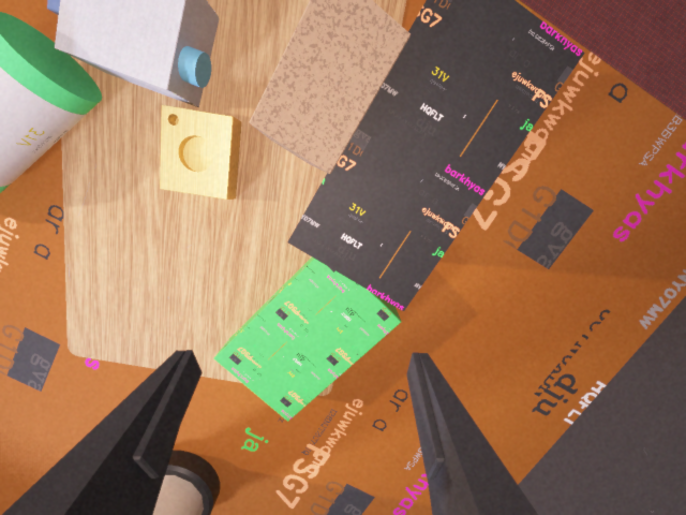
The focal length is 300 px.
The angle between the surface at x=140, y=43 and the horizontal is 0 deg.
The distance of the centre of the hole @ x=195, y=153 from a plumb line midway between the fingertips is 0.136 metres.
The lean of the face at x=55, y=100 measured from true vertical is 25 deg.
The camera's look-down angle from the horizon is 77 deg.
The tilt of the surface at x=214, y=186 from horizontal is 0 deg.
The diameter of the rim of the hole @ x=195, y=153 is 0.028 metres.
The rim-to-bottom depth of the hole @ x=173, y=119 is 0.011 metres.
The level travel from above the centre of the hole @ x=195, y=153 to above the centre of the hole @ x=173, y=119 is 0.030 metres.
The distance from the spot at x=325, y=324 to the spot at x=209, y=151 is 0.174 metres.
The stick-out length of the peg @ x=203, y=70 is 0.012 metres.
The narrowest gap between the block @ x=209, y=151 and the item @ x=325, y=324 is 0.085 metres.
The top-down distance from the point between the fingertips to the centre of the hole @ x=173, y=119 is 0.164 metres.
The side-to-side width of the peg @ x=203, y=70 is 0.023 metres.
